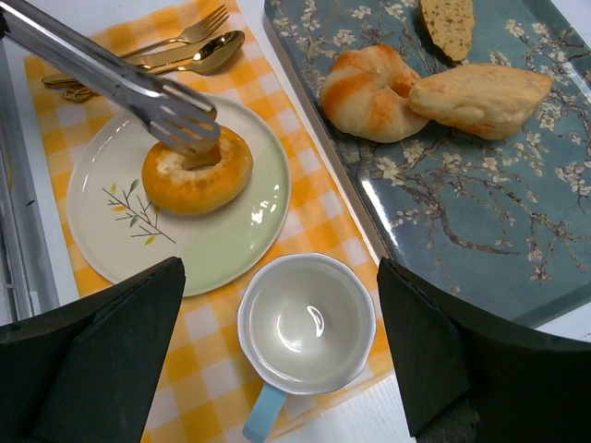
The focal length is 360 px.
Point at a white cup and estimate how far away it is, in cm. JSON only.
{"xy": [307, 314], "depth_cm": 30.8}
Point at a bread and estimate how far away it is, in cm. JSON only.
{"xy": [487, 101], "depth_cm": 31.6}
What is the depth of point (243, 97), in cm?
38.2
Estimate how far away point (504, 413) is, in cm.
6.9
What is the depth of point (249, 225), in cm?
33.8
